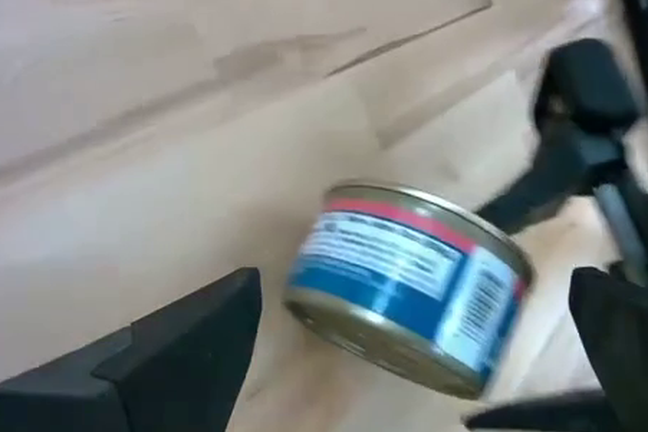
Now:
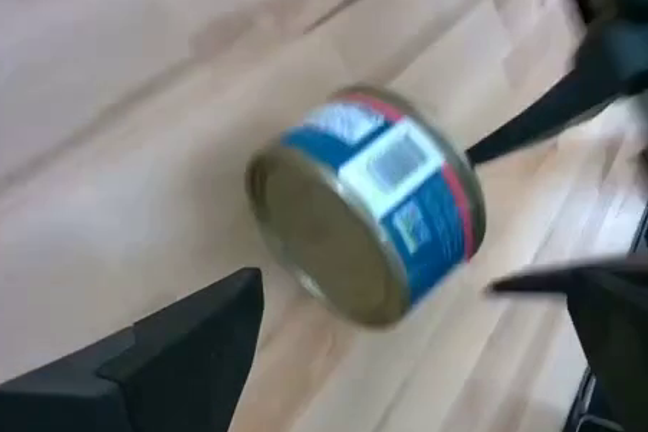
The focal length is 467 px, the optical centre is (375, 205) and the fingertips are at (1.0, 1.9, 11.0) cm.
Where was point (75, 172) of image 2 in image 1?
[65, 180]
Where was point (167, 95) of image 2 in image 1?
[181, 113]
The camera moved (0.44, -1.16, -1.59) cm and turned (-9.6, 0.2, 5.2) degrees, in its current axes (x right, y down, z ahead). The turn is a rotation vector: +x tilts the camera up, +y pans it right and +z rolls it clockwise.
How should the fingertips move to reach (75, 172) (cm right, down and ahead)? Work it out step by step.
Same point in image 1: (65, 180)
Lens distortion: small
Corrected for the turn = (65, 180) rotated by (9.6, -0.2, -5.2) degrees = (52, 129)
Disparity in y = 129 − 172 = -43 px
Pixels from centre = 129 − 205 = -76 px
Depth = (focal length × move down − pixels from centre × move ahead) ÷ disparity = (467 × (-1.16) − (-76) × (-1.59)) ÷ (-43) = (-541.72 − 120.84) ÷ (-43) = -662.56 ÷ (-43) = 15.4 cm
Right of the camera = (x − centre x) × depth ÷ focal length = (75 − 375) × 15.4 ÷ 467 = -9.9 cm
Down from the camera = (y − centre y) × depth ÷ focal length = (172 − 205) × 15.4 ÷ 467 = -1.1 cm
From the fingertips = (right, down, depth) − fingertips = (-9.9, -1.1, 15.4) − (1.0, 1.9, 11.0) = (-10.9, -3.0, 4.4) cm
Is that point where the fingertips would close? no
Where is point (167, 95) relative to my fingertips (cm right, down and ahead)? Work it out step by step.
Same point in image 1: (181, 113)
Lens distortion: small
Corrected for the turn = (181, 113) rotated by (9.6, -0.2, -5.2) degrees = (159, 47)
Disparity in y = 47 − 95 = -48 px
Pixels from centre = 47 − 205 = -158 px
Depth = (focal length × move down − pixels from centre × move ahead) ÷ disparity = (467 × (-1.16) − (-158) × (-1.59)) ÷ (-48) = (-541.72 − 251.22) ÷ (-48) = -792.94 ÷ (-48) = 16.5 cm
Right of the camera = (x − centre x) × depth ÷ focal length = (167 − 375) × 16.5 ÷ 467 = -7.3 cm
Down from the camera = (y − centre y) × depth ÷ focal length = (95 − 205) × 16.5 ÷ 467 = -3.9 cm
From the fingertips = (right, down, depth) − fingertips = (-7.3, -3.9, 16.5) − (1.0, 1.9, 11.0) = (-8.3, -5.8, 5.5) cm
Is that point where the fingertips would close? no
